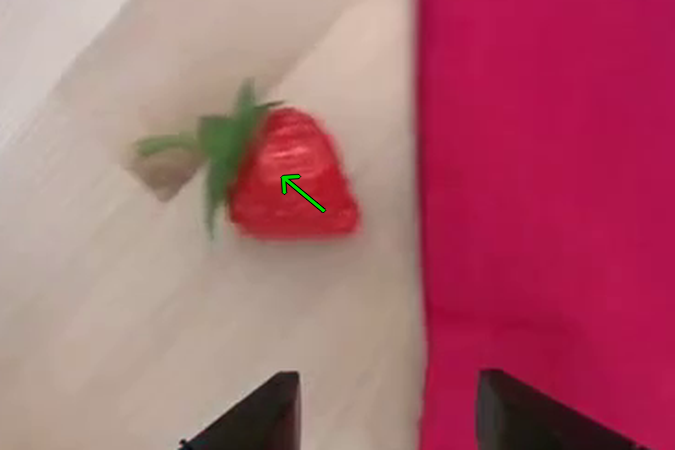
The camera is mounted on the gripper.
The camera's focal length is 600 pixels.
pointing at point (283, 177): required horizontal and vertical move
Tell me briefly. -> Approximately 2.1 centimeters left and 3.3 centimeters up.
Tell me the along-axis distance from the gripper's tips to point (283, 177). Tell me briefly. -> Looks like 3.5 centimeters.
